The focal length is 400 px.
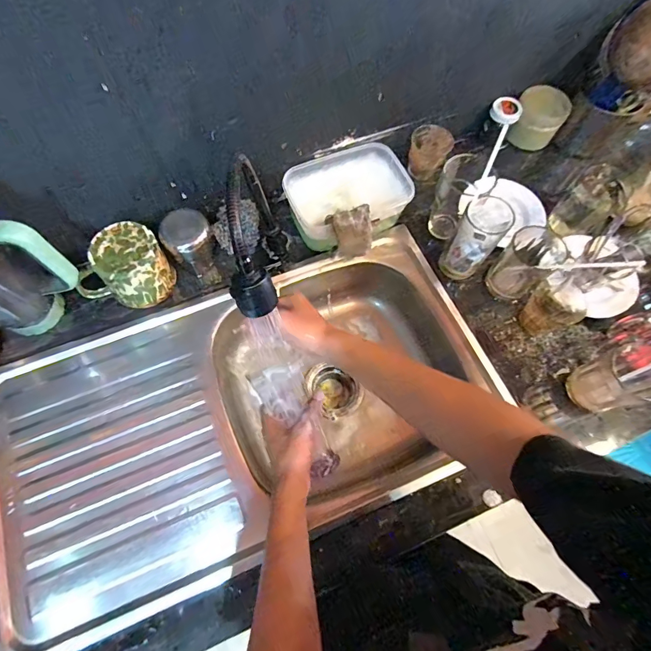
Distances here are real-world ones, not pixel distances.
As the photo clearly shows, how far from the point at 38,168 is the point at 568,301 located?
101.1 cm

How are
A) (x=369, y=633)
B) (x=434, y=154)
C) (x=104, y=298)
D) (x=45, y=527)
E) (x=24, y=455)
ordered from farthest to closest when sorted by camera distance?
(x=434, y=154)
(x=104, y=298)
(x=24, y=455)
(x=45, y=527)
(x=369, y=633)

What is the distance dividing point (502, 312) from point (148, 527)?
631 mm

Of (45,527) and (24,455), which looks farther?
(24,455)

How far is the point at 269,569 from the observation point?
42.8 cm

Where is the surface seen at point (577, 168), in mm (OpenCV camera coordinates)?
(499, -314, 830)

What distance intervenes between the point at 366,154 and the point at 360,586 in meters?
0.650

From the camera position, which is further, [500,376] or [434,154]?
[434,154]

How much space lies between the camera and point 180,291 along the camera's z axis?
26.66 inches

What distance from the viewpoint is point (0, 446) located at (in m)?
0.553

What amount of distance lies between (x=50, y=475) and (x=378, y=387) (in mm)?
480

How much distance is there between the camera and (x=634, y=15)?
0.641 metres

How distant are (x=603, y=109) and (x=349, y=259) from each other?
0.525 m

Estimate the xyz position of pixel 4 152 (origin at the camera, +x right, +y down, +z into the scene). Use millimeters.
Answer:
(-633, -343, 750)

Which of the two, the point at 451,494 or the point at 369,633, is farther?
the point at 451,494

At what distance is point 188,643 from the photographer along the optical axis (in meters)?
0.490

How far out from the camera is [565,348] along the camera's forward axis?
670 mm

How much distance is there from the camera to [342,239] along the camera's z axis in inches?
24.75

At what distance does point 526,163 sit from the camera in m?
0.841

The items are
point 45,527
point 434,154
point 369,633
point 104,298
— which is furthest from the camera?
point 434,154

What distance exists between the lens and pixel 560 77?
2.477ft

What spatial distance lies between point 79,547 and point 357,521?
1.233ft

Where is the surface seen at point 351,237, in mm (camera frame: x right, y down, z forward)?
(39, -139, 630)
